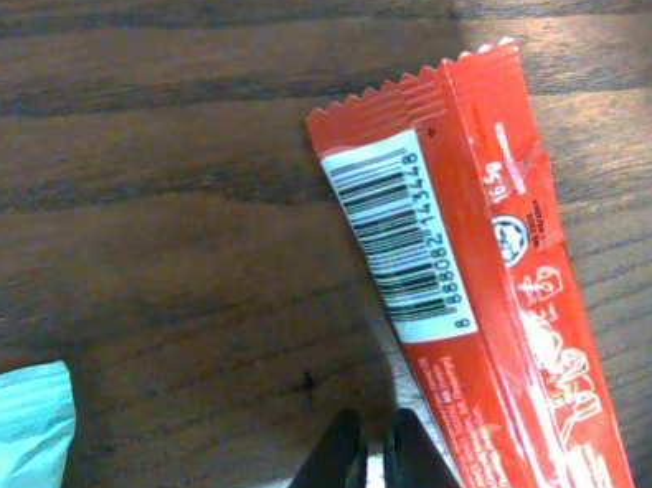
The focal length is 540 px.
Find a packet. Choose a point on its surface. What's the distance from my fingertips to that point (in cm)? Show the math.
Where the fingertips would meet: pixel (363, 437), depth ≈ 9.5 cm
Packet: pixel (428, 149), depth ≈ 8.0 cm
Ahead = object depth - fingertip depth = 8.0 - 9.5 = -1.5 cm
Right of the fingertips ≈ 1.0 cm
Down from the fingertips ≈ -4.8 cm
Total distance = sqrt(ahead^2 + right^2 + down^2) = sqrt((-1.5)^2 + 1.0^2 + (-4.8)^2) = 5.1 cm
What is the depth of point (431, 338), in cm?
8.7
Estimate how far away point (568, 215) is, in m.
0.10
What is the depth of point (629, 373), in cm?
11.2
